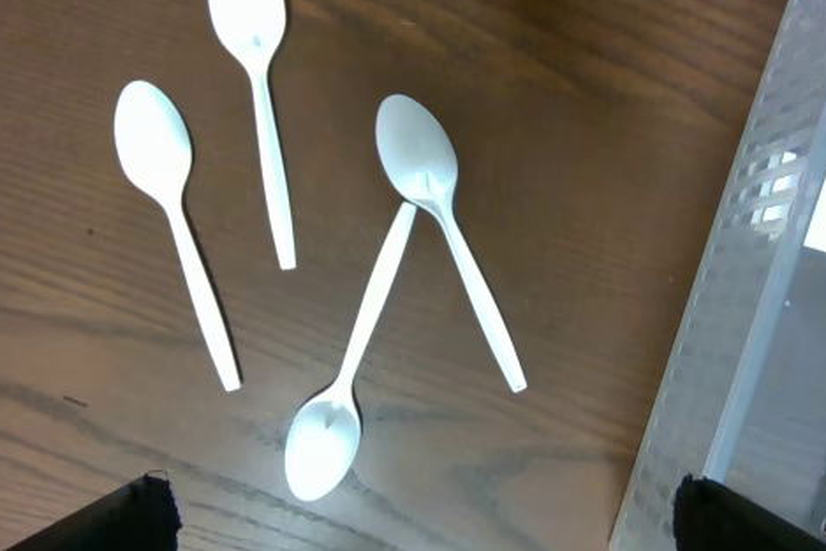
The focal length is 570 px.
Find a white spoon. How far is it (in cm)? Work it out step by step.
Pixel: (152, 136)
Edges: (132, 83), (233, 387)
Span in the image = sqrt((233 - 132)^2 + (387 - 83)^2) = 320 px
True span: about 16.6 cm
Depth = focal length * true span / span in the image = 570 * 16.6 / 320 = 29.6 cm
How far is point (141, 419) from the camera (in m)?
0.304
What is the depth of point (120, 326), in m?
0.301
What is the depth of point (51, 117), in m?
0.294
